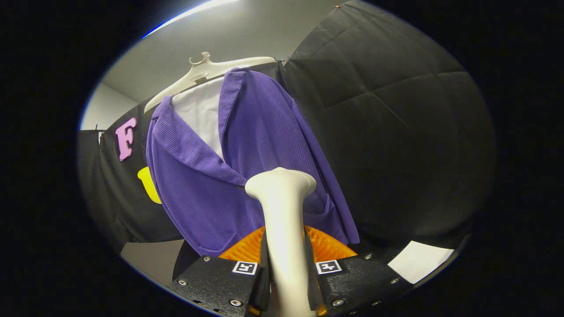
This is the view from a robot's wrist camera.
Prompt: Calculate the distance from the purple ribbed jacket @ x=260, y=145 to the garment steamer @ x=282, y=211.
1. 3.9 in
2. 6.2 in
Response: 2.

Prompt: Which sits in front relative to the camera, the garment steamer @ x=282, y=211 or the purple ribbed jacket @ x=260, y=145?
1. the garment steamer
2. the purple ribbed jacket
Response: 1.

Prompt: From this vantage point, how far off is the point at x=376, y=111?
1. 18.3 in
2. 9.3 in
Response: 1.

Prompt: Is it the point at x=249, y=134 or the point at x=314, y=233 that's farther from the camera?
1. the point at x=249, y=134
2. the point at x=314, y=233
Response: 1.

Prompt: Please verify whether the lens is less than 60 in from the point at x=368, y=210.
1. Yes
2. No
Response: 1.

Prompt: camera to the point at x=255, y=183 distance pls
1. 18.3 in
2. 6.3 in
3. 10.7 in
Response: 2.

Prompt: Could you estimate how far the point at x=213, y=209 is from the camera?
1. 9.3 in
2. 15.2 in
Response: 1.

Prompt: For the log: distance between the point at x=255, y=183 and the point at x=314, y=233?
1. 3.5 in
2. 7.4 in
Response: 1.

